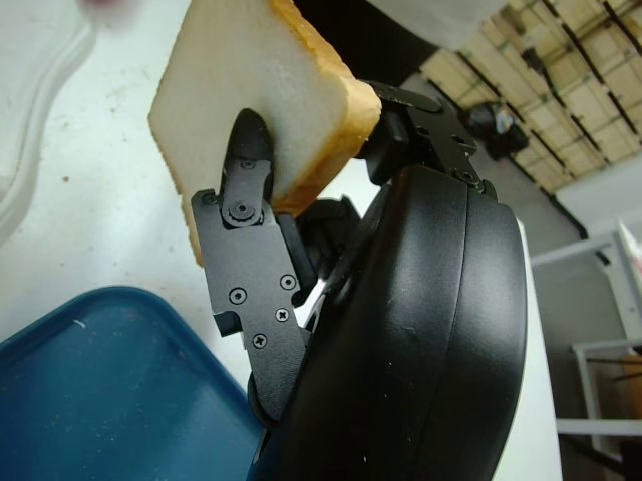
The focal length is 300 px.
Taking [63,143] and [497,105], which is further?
[497,105]

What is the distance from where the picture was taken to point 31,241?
17.3cm

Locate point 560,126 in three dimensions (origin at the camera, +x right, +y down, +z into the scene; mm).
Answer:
(1912, -829, 2272)

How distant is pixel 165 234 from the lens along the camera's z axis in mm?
217

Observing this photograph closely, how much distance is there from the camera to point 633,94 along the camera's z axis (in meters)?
2.00

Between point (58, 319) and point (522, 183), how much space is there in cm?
296.3

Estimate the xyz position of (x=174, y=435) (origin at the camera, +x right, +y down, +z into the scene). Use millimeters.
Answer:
(-76, 113, 168)

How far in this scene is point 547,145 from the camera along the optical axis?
2.37m

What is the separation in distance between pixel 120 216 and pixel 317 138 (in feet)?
0.58

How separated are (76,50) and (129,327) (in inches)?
8.99

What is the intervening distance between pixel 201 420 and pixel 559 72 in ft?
9.60

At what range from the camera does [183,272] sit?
0.698ft

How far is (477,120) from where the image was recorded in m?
2.27

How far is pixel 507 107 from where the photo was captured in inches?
90.37

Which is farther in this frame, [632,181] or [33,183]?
[632,181]

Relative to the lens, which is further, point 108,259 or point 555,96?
point 555,96

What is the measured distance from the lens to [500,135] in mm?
2294
